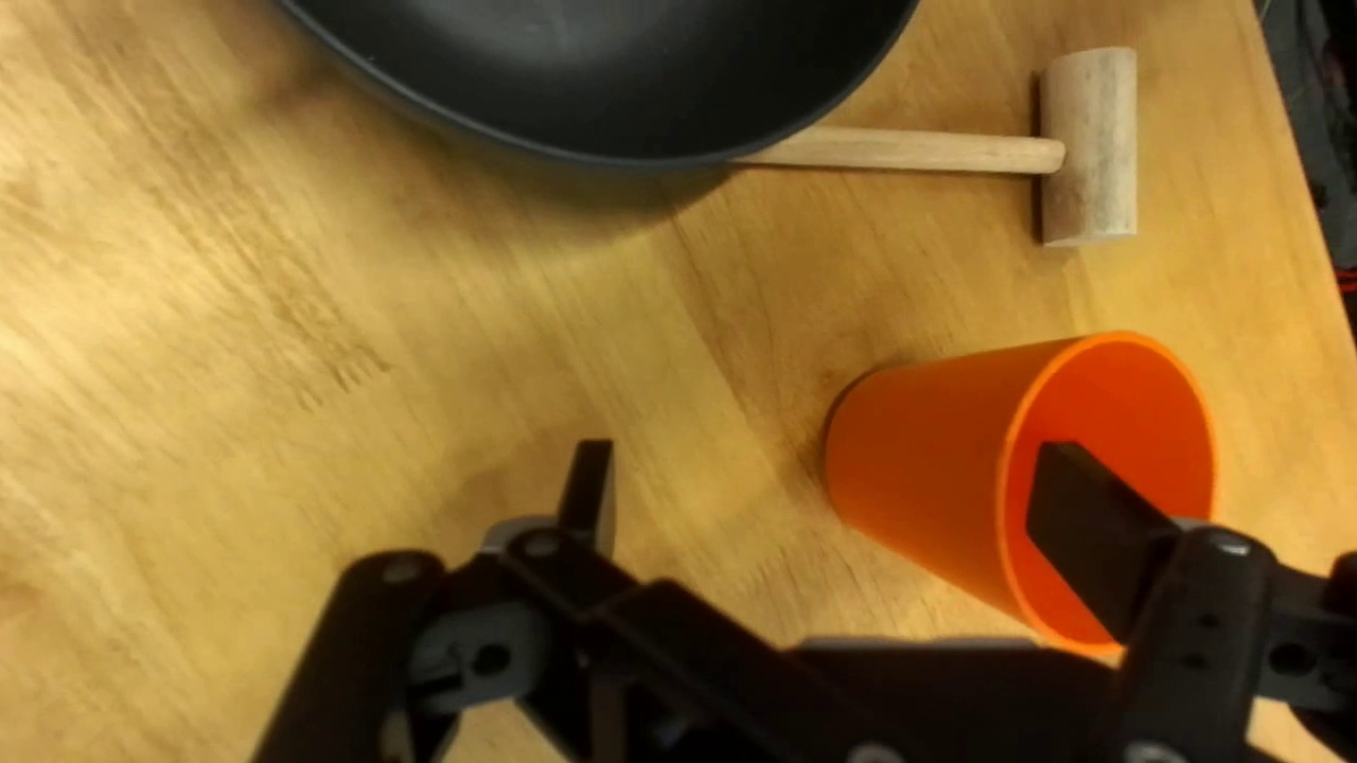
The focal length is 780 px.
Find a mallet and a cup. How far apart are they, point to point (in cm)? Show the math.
Mallet: at (1081, 152), depth ~ 26.3 cm
Cup: at (939, 425), depth ~ 19.7 cm
Gap across the image ~ 11.3 cm
Depth gap = 26.3 - 19.7 = 6.6 cm
Straight-line distance = sqrt(gap across the image**2 + depth gap**2) = sqrt(11.3**2 + 6.6**2) = 13.1 cm
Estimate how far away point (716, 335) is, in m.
0.233
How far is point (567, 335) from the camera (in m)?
0.214
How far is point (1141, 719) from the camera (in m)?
0.073
